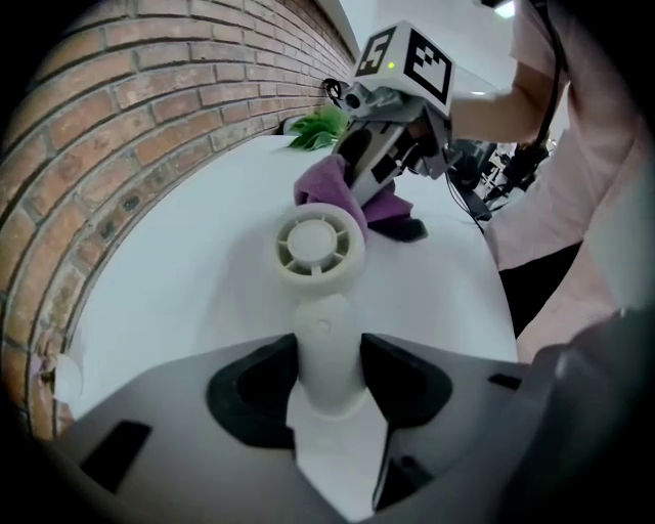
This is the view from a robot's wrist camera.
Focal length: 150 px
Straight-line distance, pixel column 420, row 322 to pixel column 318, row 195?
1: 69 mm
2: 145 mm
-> 2
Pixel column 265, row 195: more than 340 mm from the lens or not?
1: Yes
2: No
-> 2
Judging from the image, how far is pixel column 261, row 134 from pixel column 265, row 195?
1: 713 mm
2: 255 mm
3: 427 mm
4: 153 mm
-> 3
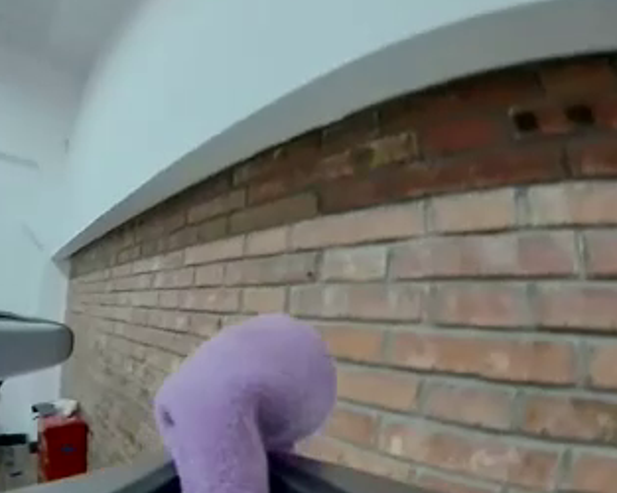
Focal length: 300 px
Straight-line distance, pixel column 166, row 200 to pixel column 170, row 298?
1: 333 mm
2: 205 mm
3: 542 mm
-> 1
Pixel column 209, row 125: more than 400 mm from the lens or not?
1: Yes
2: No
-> 1
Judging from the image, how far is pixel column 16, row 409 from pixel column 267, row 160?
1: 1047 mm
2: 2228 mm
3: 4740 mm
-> 2
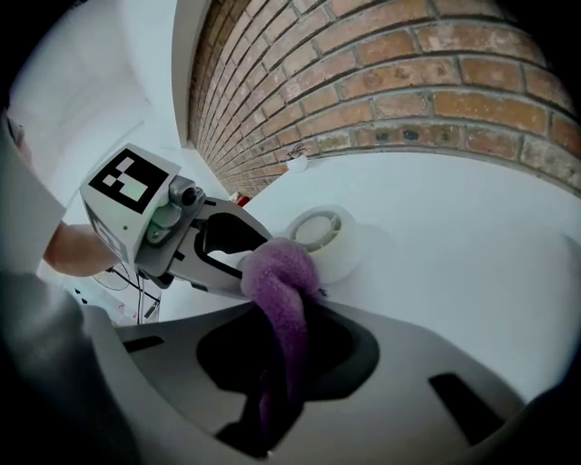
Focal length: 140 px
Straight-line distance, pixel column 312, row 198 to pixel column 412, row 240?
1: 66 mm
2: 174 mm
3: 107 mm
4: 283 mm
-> 2
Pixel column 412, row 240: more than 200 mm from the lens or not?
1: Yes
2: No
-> 2
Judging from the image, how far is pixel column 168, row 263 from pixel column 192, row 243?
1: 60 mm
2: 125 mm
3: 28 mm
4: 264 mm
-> 3
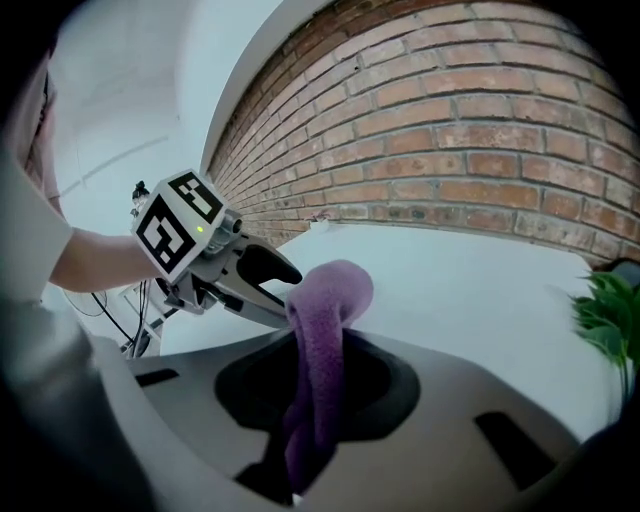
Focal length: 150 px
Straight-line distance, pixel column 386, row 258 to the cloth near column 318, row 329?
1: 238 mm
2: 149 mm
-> 1
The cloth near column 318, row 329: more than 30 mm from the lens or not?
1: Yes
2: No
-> 1
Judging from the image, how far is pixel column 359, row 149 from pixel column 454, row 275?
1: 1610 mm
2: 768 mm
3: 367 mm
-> 3
